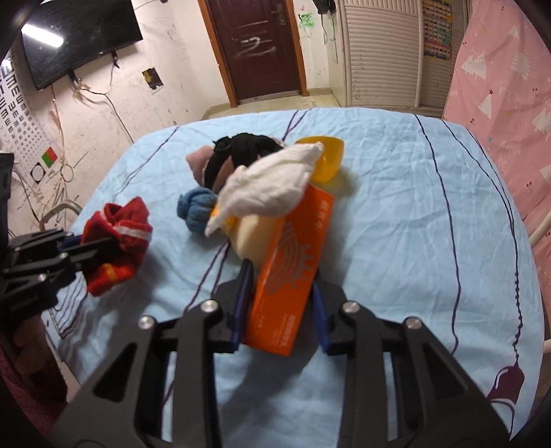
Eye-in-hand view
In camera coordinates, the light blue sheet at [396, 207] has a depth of 0.146 m.
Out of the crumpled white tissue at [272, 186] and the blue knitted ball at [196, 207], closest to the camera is the crumpled white tissue.
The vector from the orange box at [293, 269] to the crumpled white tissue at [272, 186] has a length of 0.041 m.
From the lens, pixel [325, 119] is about 0.236 m away.
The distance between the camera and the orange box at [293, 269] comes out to 0.099 m.
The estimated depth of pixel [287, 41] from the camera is 1.634 m.
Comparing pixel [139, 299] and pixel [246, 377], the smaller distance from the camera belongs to pixel [246, 377].
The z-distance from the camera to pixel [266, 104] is 2.097 m.
